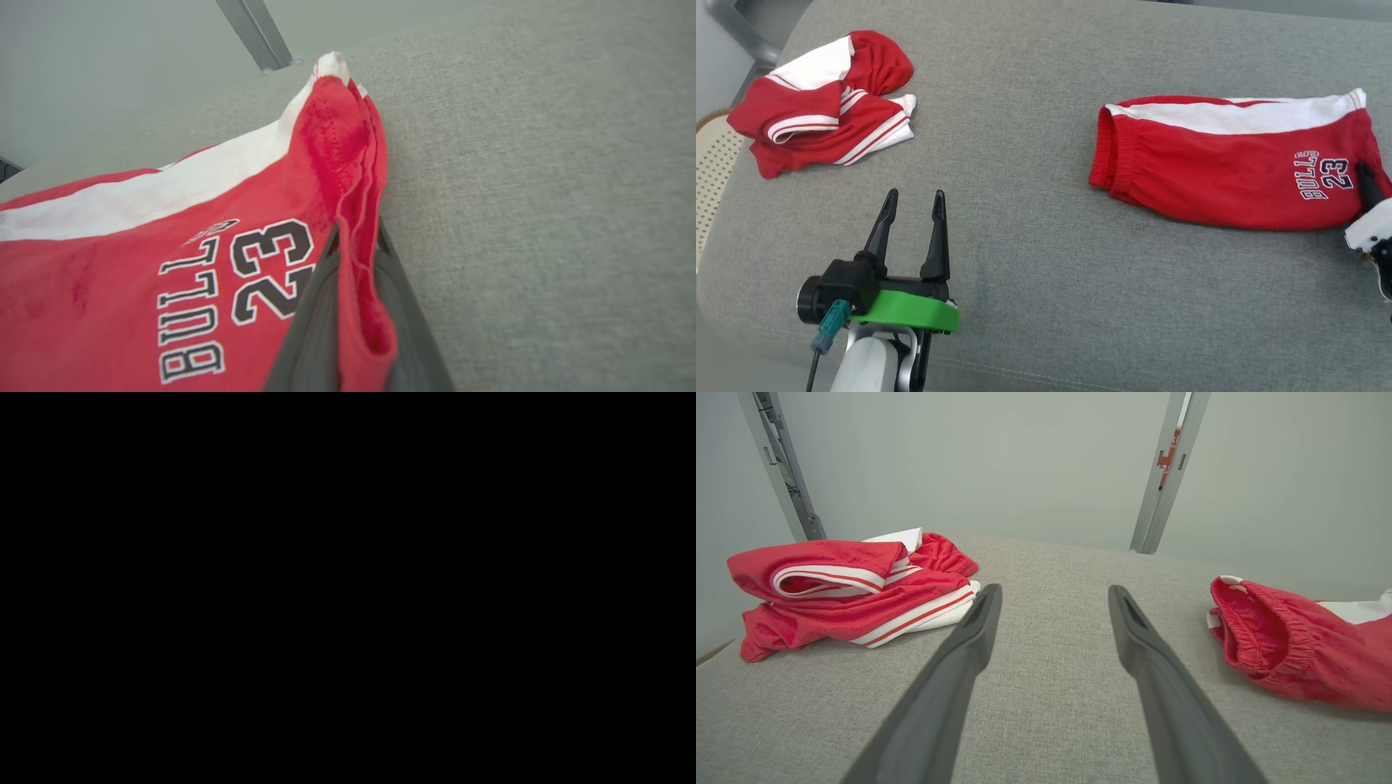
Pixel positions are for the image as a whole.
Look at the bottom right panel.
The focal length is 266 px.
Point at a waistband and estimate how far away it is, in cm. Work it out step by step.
Location: (1267, 637)
Edge pixels: (1208, 619), (1315, 651)
Span in the image = sqrt((1315 - 1208)^2 + (651 - 619)^2) = 112 px
True span: about 9.2 cm
Distance from the camera = focal length * true span / span in the image = 266 * 9.2 / 112 = 21.8 cm
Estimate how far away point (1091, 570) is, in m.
0.365
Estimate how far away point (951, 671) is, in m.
0.069
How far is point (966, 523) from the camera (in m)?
0.754
